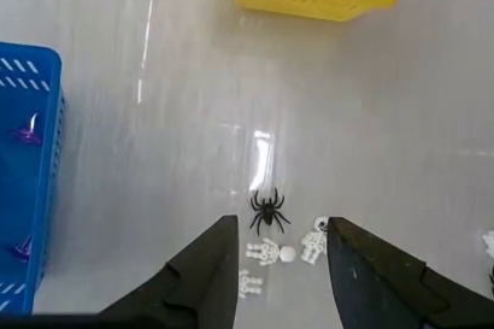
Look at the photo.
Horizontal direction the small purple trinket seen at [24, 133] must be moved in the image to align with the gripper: right.
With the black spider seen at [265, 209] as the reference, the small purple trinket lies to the left in the picture.
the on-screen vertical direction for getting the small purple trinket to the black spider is down
